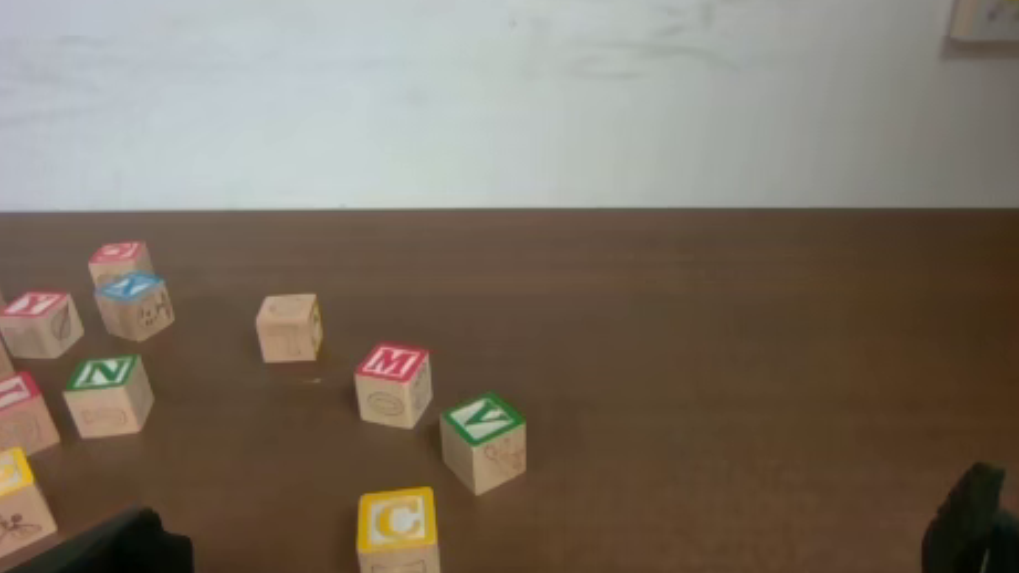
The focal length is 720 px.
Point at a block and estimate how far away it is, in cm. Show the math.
Location: (401, 569)
Edges: (357, 550), (435, 540)
Size in pixels = √((435 - 357)² + (550 - 540)²) = 79 px
Actual size ≈ 3.0 cm
Depth = focal length × actual size / size in pixels = 720 × 3.0 / 79 = 27.3 cm
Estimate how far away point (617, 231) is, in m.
0.590
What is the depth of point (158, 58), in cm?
56.7
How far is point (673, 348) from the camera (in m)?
0.442
